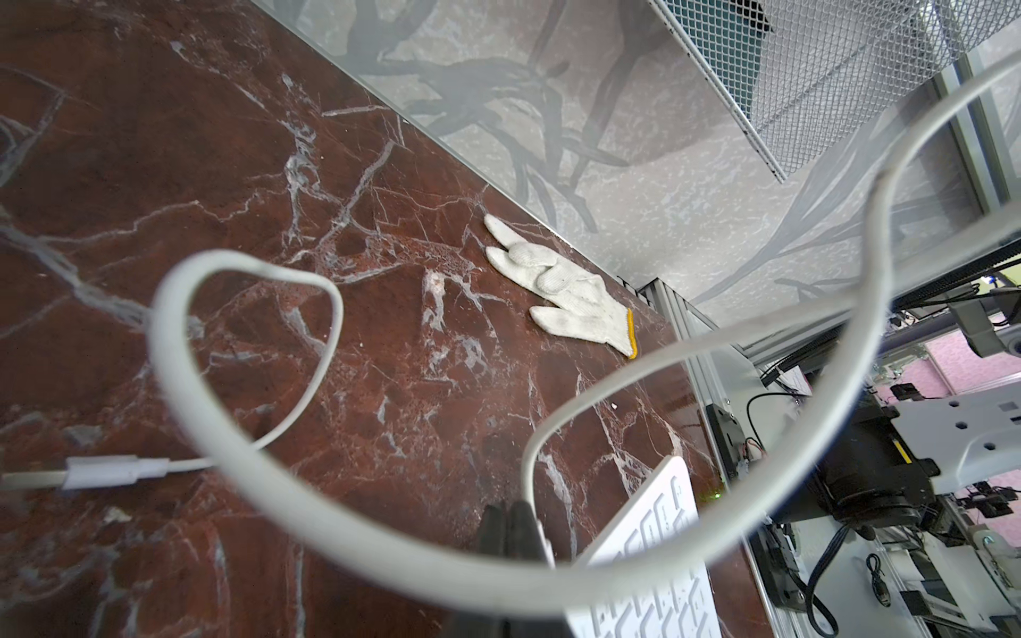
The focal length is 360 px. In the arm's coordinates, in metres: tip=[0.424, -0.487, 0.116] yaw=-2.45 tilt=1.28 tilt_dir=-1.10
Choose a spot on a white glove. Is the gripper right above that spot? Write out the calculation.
White glove: at (593, 317)
Where the gripper would land: (373, 576)
Offset right in the image ≈ 0.176 m
Offset up in the image ≈ 0.228 m
Image right, in the arm's axes = (cos(yaw), sin(yaw)) = (cos(-2.45), sin(-2.45)) = (-0.770, -0.638)
Image up, in the arm's axes = (-sin(yaw), cos(yaw)) = (0.638, -0.770)
Move = offset right × image right + offset up × image up = 0.176 × (-0.770, -0.638) + 0.228 × (0.638, -0.770) = (0.010, -0.288) m
New position = tip + move = (0.424, -0.487) + (0.010, -0.288) = (0.434, -0.775) m
Length of the move = √(0.010² + (-0.288)²) = 0.288 m
Lined up (within 0.02 m)? 0.288 ≥ 0.02, so no
